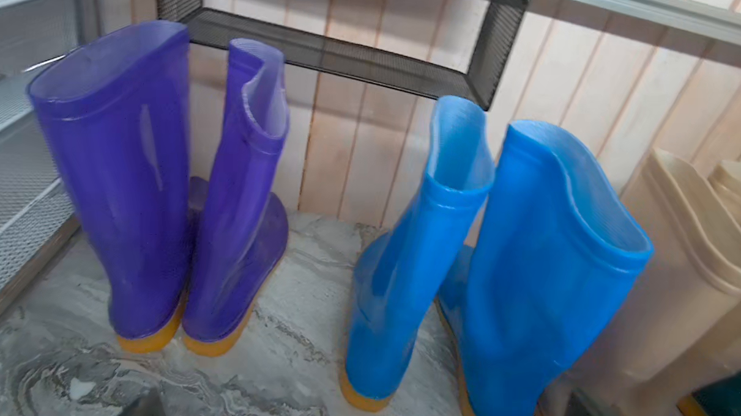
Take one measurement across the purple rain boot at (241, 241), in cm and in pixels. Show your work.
Real span ≈ 28.7 cm
Edges: (222, 354), (274, 48)
Span in pixels = √((274 - 222)² + (354 - 48)²) = 310 px
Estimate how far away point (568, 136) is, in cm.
34.0
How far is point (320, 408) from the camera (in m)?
0.398
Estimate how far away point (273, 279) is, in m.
0.514
